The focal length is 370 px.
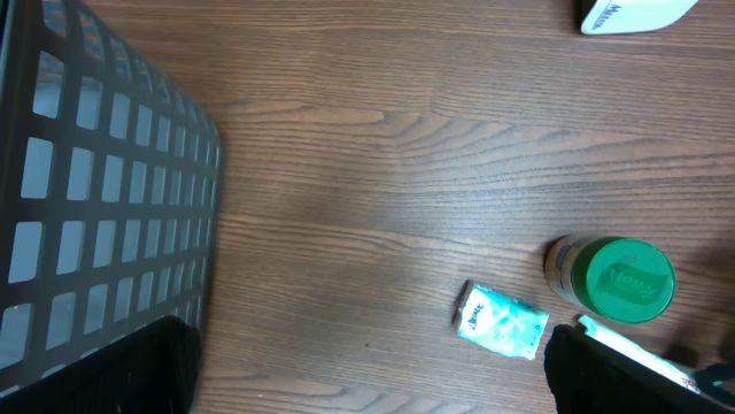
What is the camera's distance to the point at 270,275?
1.281 feet

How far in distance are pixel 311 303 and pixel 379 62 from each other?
259 millimetres

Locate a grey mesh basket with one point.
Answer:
(103, 173)

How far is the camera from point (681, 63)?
364 mm

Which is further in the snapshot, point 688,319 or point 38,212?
point 688,319

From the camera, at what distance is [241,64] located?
0.400m

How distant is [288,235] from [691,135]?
413mm

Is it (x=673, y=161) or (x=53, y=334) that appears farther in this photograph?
(x=673, y=161)

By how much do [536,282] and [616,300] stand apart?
89mm

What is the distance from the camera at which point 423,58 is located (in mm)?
384

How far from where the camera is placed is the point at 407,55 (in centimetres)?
38.6

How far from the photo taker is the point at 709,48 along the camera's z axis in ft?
1.189

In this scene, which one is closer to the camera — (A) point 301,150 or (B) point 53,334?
(B) point 53,334

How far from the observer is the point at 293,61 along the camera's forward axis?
15.56 inches

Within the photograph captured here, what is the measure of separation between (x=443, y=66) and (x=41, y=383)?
388mm

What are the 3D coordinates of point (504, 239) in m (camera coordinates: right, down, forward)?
(0.135, 0.031, 0.372)

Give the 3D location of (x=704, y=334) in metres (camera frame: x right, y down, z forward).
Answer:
(0.322, 0.121, 0.355)

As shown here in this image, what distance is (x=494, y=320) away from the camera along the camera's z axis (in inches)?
13.53
